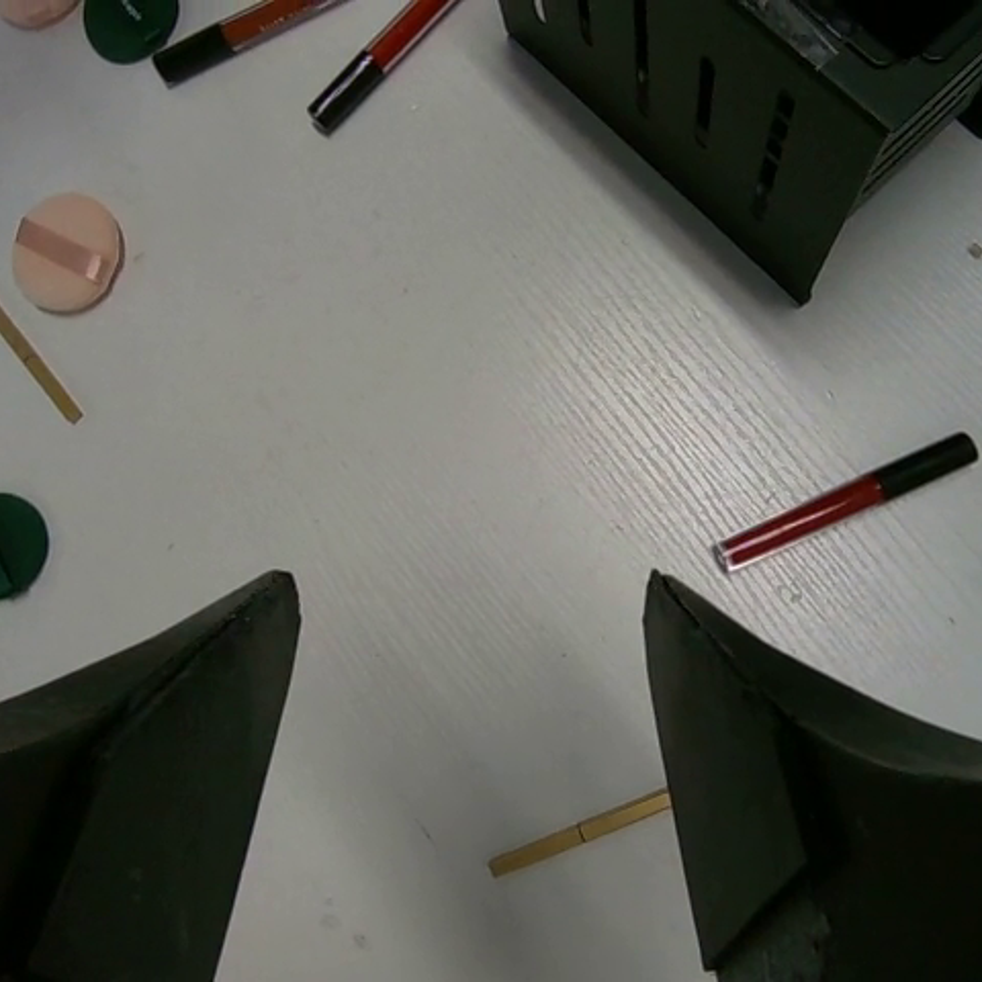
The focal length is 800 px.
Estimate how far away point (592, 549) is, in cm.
33.4
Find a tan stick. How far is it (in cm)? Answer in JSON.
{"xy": [582, 831], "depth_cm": 31.8}
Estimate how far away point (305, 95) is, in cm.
38.4
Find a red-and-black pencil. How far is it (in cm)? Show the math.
Location: (843, 500)
Endpoints: (716, 560), (973, 444)
Size in pixels = √((973 − 716)² + (560 − 444)²) = 282 px
Real size ≈ 10.6 cm
Distance = focal length × real size ÷ size in pixels = 800 × 10.6 ÷ 282 = 30.1 cm
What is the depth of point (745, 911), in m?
0.090
